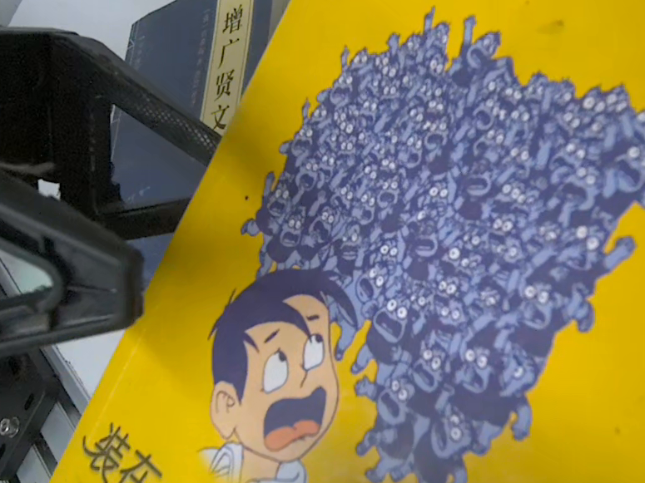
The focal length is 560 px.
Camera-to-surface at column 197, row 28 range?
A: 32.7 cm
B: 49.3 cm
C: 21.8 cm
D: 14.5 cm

A

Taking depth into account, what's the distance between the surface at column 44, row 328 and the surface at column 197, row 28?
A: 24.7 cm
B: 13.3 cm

A

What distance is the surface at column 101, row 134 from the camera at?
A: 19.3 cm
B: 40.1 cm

A

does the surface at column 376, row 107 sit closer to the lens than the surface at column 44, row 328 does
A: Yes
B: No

B

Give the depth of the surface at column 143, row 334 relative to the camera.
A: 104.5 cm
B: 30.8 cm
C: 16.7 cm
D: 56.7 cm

C

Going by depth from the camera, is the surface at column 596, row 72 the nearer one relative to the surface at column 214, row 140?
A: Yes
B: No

A

